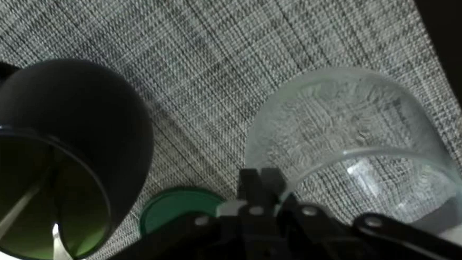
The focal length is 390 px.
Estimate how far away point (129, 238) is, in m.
0.35
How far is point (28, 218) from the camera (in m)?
0.23
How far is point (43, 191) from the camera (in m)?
0.23
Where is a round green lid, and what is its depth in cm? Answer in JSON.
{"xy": [173, 207], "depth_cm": 32.5}
